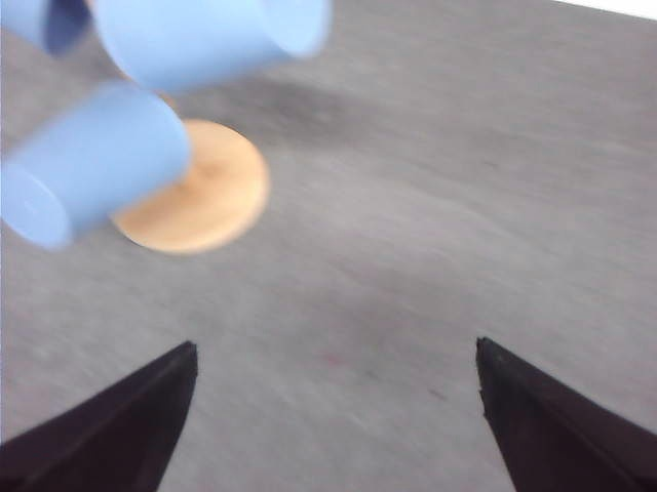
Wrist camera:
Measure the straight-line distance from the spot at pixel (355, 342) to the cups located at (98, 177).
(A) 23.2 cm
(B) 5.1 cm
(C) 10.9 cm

A

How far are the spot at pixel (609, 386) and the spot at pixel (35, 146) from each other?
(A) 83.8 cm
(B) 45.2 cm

B

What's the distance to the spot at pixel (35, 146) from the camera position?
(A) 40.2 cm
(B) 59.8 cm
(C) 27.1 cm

C

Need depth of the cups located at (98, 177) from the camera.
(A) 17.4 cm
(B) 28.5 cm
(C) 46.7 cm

B

